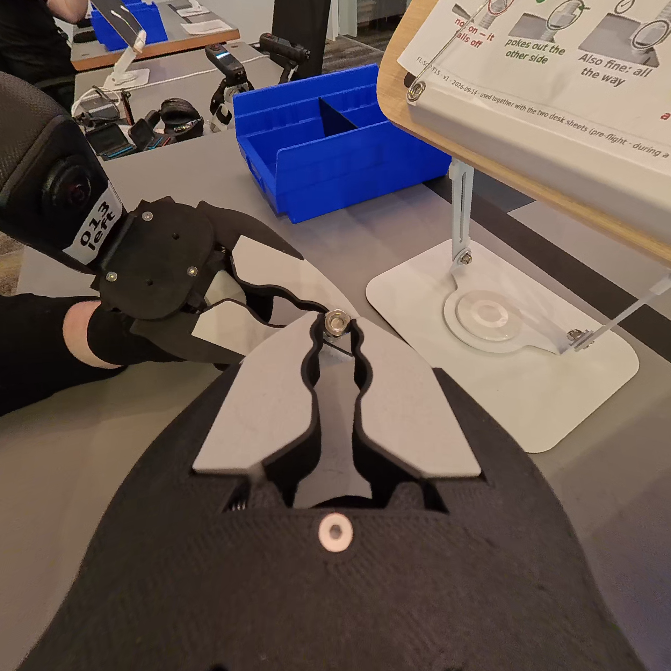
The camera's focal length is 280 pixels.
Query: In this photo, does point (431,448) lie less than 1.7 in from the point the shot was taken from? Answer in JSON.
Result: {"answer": false}
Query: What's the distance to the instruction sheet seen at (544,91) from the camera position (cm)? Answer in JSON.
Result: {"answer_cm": 14.8}
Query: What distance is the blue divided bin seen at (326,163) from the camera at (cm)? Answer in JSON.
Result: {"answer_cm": 34.7}
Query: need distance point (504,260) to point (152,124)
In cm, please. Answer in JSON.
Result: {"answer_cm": 94.2}
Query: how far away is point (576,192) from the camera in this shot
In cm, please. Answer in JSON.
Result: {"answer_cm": 13.5}
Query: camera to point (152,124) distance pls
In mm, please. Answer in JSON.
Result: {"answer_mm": 758}
